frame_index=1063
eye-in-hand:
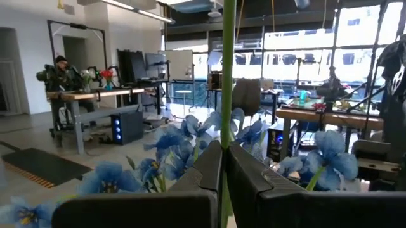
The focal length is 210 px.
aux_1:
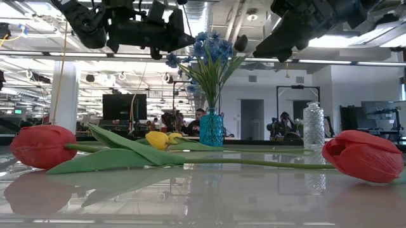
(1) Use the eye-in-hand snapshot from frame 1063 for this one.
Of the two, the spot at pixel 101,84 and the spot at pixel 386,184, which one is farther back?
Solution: The more distant is the spot at pixel 101,84.
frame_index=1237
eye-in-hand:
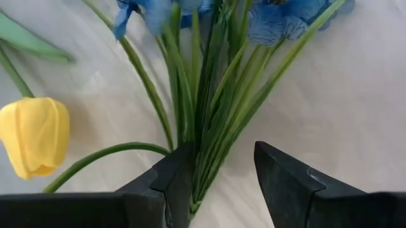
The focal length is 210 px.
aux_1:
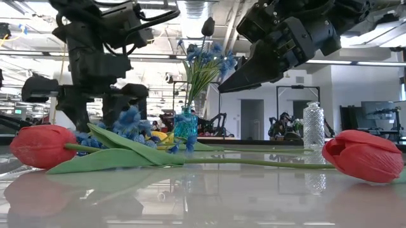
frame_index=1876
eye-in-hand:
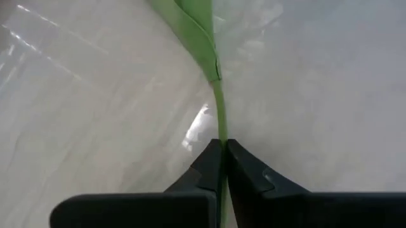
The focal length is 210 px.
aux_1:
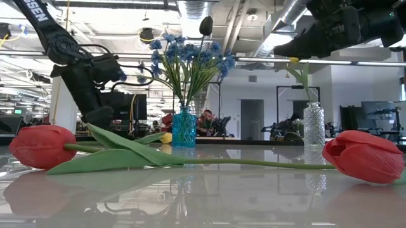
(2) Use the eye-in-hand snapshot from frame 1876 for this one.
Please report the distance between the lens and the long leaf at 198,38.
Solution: About 10 centimetres from the camera.
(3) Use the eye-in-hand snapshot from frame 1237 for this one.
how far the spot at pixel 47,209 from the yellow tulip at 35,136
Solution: Around 9 centimetres, point to point.
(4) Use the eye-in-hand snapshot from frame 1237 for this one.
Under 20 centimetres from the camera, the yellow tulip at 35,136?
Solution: Yes.
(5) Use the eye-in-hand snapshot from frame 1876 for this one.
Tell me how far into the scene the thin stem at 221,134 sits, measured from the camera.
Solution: Looks like 10 centimetres.
